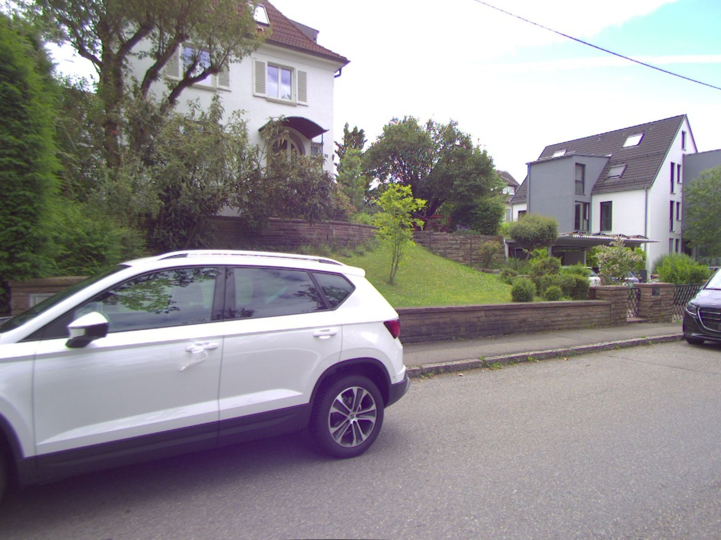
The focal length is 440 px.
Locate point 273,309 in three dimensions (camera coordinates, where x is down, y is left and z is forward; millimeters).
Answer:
(288, 663, 3344)

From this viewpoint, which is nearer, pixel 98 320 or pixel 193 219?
pixel 98 320

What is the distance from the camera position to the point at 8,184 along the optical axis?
16.5 ft

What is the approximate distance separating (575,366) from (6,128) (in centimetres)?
842

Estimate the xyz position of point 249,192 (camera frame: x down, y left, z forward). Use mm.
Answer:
(-1838, 2764, 10857)

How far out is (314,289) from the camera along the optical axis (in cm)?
366

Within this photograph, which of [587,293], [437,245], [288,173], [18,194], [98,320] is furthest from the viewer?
[437,245]

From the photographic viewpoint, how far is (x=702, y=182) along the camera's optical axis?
3349 centimetres

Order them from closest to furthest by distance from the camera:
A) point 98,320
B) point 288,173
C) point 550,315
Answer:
point 98,320 < point 288,173 < point 550,315

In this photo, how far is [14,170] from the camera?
200 inches

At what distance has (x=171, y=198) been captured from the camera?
975cm

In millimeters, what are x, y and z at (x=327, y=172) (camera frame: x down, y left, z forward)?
(-2354, 840, 11079)

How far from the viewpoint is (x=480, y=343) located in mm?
8216

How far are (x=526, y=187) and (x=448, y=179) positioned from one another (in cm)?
2116

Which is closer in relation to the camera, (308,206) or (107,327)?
(107,327)

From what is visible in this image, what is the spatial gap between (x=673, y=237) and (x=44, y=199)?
4398 cm

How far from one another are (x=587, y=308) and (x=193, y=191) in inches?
401

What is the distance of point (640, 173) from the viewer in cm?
3509

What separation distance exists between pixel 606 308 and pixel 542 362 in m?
5.79

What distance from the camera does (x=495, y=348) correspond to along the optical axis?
7784 millimetres

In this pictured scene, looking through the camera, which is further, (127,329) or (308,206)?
(308,206)

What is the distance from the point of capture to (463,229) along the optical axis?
56.4 feet

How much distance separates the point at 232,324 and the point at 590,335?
8803mm
